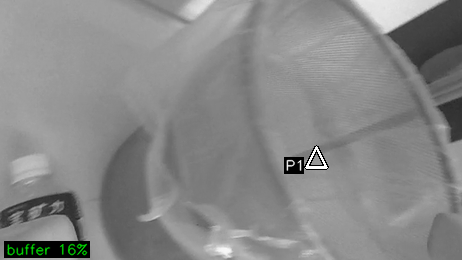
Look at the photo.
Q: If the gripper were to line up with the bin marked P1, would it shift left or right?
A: right
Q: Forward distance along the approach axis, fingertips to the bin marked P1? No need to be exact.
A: 296 millimeters
